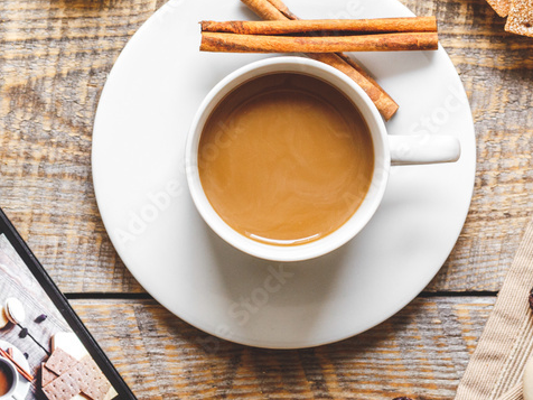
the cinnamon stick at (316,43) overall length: 79 mm
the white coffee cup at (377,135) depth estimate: 318 mm
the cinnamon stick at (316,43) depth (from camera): 341 mm
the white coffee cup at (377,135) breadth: 86 mm
